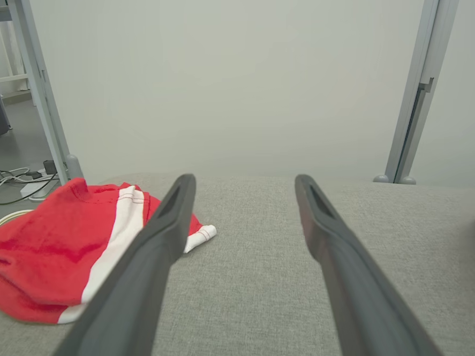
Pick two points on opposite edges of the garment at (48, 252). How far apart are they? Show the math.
True span ≈ 16.5 cm
Edge pixels: (5, 313), (97, 185)
Apparent span = √((97 - 5)² + (313 - 185)²) = 158 px
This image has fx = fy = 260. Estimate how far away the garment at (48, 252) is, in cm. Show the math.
Distance = focal length · true span / apparent span = 260 · 16.5 / 158 = 27.2 cm
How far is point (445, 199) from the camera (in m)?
0.386
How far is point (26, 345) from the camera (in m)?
0.197
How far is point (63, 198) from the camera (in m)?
0.276
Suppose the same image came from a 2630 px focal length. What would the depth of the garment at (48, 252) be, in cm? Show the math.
Distance = focal length · true span / apparent span = 2630 · 16.5 / 158 = 274.7 cm
